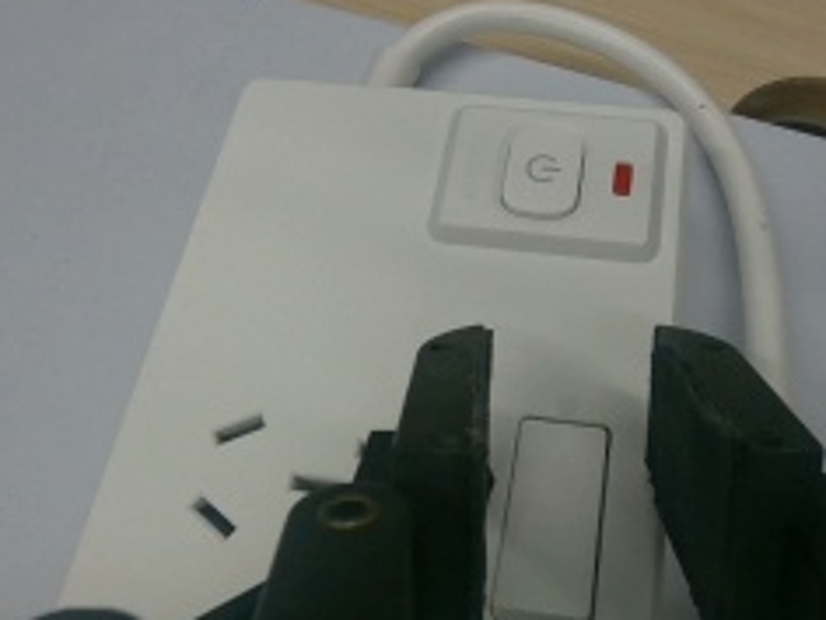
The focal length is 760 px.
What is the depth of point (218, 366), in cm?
12.3
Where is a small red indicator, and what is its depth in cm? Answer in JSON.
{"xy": [621, 180], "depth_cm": 12.9}
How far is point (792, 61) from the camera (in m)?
0.201
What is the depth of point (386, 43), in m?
0.183
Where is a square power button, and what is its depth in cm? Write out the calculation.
Position in the image: (544, 176)
Edges: (504, 166), (580, 177)
Size in pixels = √((580 − 504)² + (177 − 166)²) = 77 px
Actual size ≈ 1.3 cm
Distance from the camera = focal length × actual size / size in pixels = 760 × 1.3 / 77 = 12.8 cm
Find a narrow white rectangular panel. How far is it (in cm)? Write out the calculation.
Position in the image: (547, 520)
Edges: (505, 518), (599, 530)
Size in pixels = √((599 − 505)² + (530 − 518)²) = 95 px
Actual size ≈ 1.3 cm
Distance from the camera = focal length × actual size / size in pixels = 760 × 1.3 / 95 = 10.4 cm
